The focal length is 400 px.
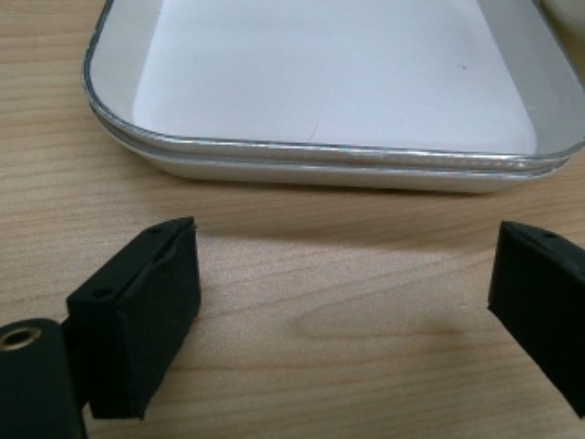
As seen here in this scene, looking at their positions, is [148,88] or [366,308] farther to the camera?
[148,88]

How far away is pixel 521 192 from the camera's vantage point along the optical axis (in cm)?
13.4

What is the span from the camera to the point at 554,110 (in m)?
0.130

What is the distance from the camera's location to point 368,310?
10.7 cm

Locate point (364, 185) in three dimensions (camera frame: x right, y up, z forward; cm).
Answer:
(2.2, 1.0, 12.1)

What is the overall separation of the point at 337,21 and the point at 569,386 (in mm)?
149

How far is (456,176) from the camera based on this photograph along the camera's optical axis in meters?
0.111

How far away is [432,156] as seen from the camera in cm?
10.5

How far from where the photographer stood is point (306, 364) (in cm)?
9.8

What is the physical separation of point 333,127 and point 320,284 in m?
0.053

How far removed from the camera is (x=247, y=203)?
0.121 meters

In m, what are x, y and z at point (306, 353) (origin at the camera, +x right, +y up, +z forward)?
(0.004, -0.034, 0.100)

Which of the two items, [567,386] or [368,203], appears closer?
[567,386]

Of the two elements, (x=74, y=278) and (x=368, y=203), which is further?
(x=368, y=203)

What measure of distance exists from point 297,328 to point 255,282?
0.66 inches

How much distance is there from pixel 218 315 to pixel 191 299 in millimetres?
13

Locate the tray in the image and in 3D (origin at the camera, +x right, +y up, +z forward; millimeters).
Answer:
(331, 90), at (14, 46, 140)

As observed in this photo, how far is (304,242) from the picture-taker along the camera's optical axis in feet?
0.381
